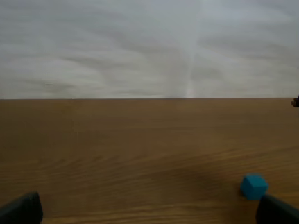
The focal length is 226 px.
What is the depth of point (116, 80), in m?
0.618
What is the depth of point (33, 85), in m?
0.583
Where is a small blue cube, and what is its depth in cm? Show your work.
Position in the image: (253, 186)
Endpoints: (254, 174), (254, 199)
Size in pixels = 199 − 174 = 25 px
Actual size ≈ 3.7 cm
Distance = focal length × actual size / size in pixels = 226 × 3.7 / 25 = 33.4 cm
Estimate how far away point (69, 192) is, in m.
0.328
